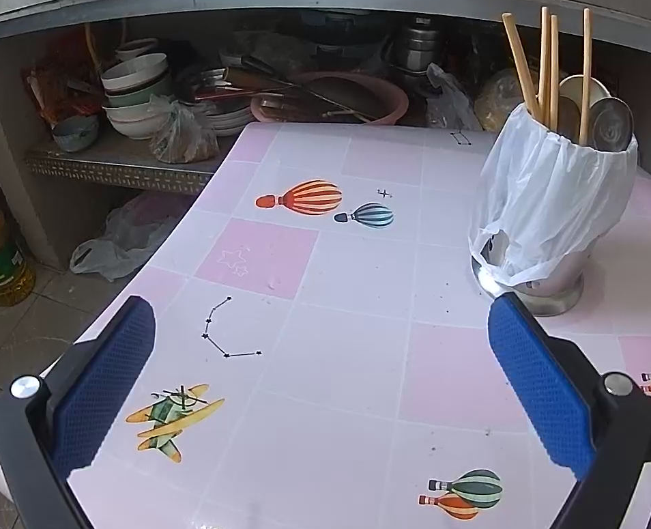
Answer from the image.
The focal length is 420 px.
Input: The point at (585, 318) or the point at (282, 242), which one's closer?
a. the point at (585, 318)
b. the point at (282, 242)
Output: a.
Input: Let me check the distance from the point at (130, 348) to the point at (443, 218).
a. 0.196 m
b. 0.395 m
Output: b.
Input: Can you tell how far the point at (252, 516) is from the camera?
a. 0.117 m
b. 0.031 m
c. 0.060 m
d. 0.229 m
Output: d.
